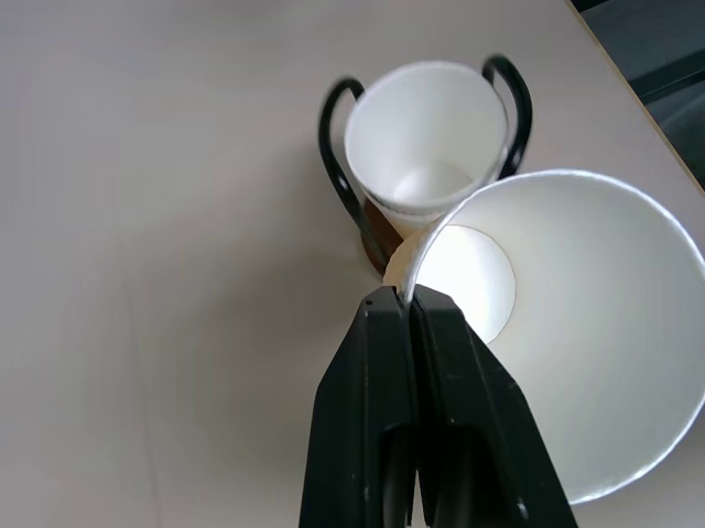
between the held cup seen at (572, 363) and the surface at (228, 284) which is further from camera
surface at (228, 284)
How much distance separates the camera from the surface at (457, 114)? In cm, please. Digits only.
22.2
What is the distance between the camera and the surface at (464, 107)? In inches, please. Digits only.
8.5
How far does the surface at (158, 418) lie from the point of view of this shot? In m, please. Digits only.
0.299
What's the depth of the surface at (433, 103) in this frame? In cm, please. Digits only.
22.6
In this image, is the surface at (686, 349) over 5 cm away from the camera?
yes
